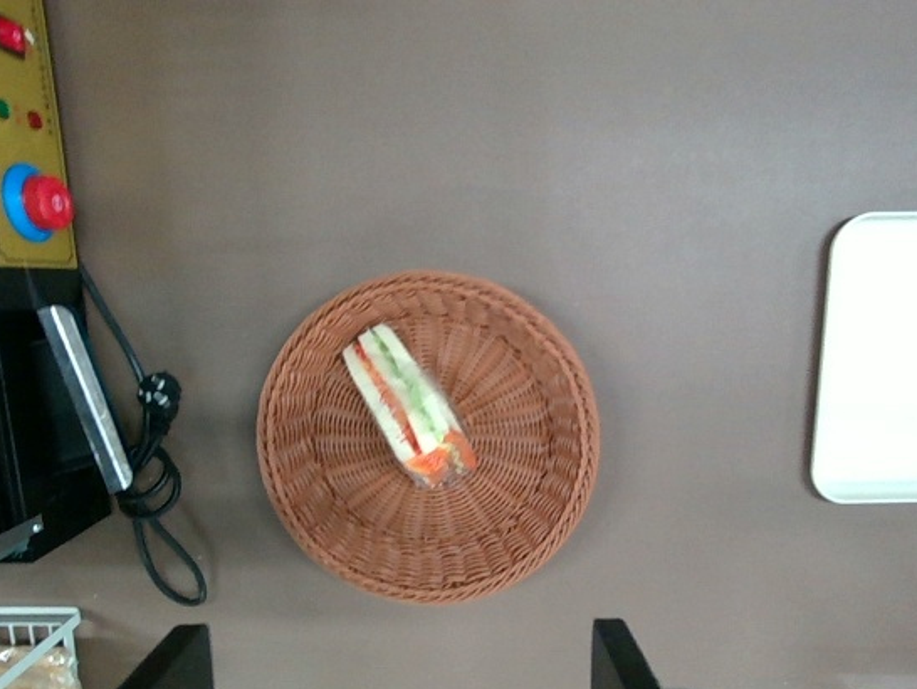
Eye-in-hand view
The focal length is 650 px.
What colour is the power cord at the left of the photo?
Black
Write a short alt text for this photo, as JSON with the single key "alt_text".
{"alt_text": "Top-down view of a wrapped sandwich in a round woven basket on a grey surface, with a small appliance and its cord at the left and a white board or tray at the right."}
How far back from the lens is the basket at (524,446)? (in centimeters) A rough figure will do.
The basket at (524,446) is at a depth of 60 cm.
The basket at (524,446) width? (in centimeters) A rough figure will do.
Edge to edge, the basket at (524,446) spans 29 cm.
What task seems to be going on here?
The gripper seems to be placing a wrapped sandwich in a woven basket or picking it up from there.
